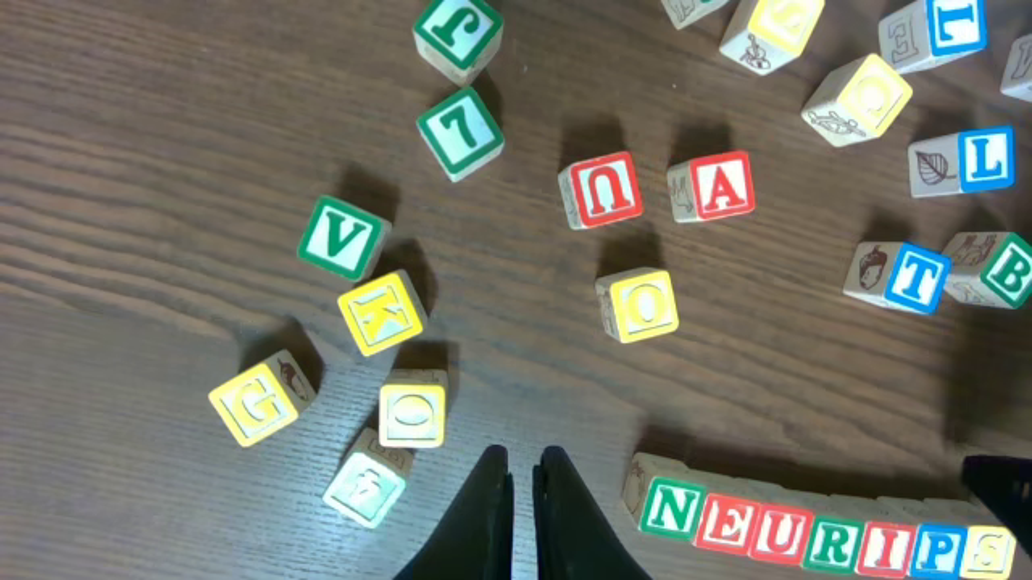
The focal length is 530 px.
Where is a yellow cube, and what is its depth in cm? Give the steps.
Pixel: (381, 308)
Edges: (348, 328), (416, 298)
Apparent span = √((416 - 348)² + (328 - 298)²) = 74 px
Actual span ≈ 3.3 cm
Depth = focal length × actual span / apparent span = 530 × 3.3 / 74 = 23.6 cm
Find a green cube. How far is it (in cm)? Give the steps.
Pixel: (345, 234)
Edges: (309, 224), (378, 254)
Apparent span = √((378 - 309)² + (254 - 224)²) = 75 px
Actual span ≈ 3.3 cm
Depth = focal length × actual span / apparent span = 530 × 3.3 / 75 = 23.3 cm
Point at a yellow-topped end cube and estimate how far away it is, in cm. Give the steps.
Pixel: (636, 292)
Edges: (629, 271), (646, 338)
Apparent span = √((646 - 629)² + (338 - 271)²) = 69 px
Actual span ≈ 3.3 cm
Depth = focal length × actual span / apparent span = 530 × 3.3 / 69 = 25.3 cm
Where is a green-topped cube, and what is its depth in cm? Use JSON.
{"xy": [457, 29], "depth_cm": 22.9}
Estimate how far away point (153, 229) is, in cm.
25.2
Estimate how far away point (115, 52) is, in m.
0.24
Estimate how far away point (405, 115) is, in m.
0.26
